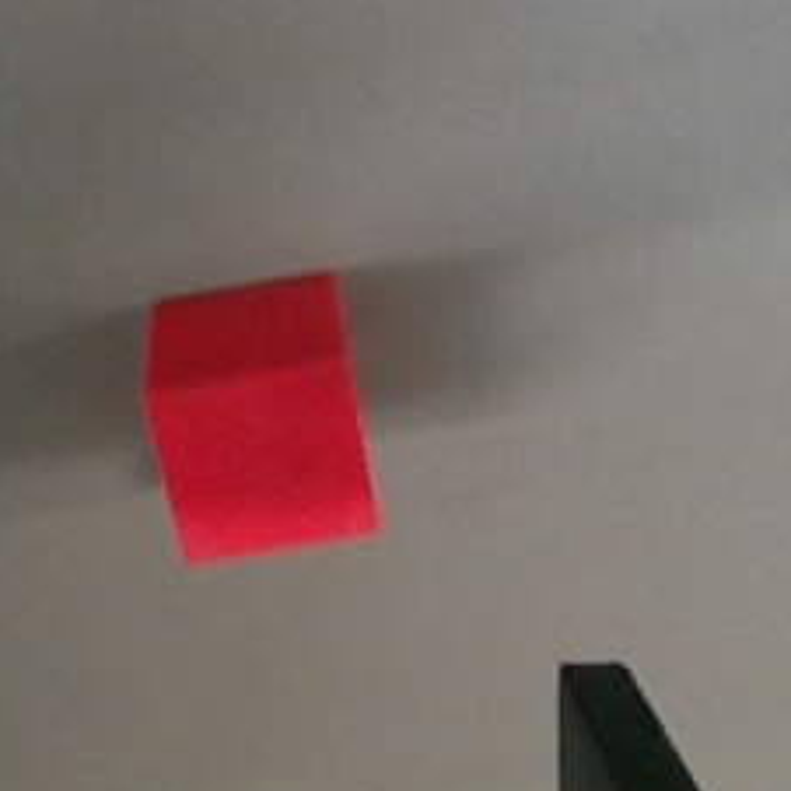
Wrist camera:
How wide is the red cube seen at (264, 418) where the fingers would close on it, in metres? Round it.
Around 0.04 m
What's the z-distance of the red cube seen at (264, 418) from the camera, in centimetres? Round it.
Around 23 cm
